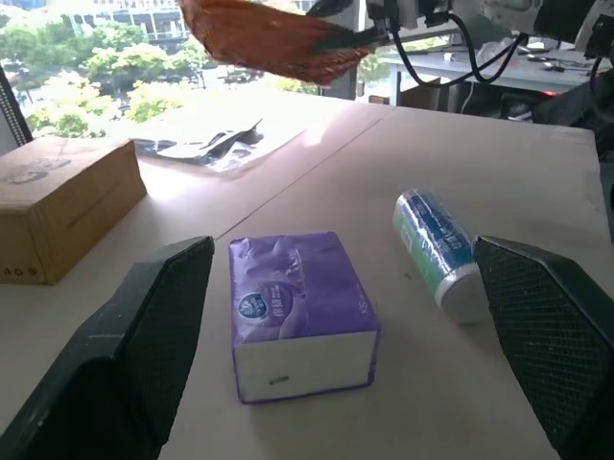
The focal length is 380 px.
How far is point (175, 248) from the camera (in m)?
0.085
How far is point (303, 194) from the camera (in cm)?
48.4
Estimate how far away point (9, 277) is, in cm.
32.6
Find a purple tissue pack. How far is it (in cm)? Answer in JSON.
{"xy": [305, 325], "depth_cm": 21.1}
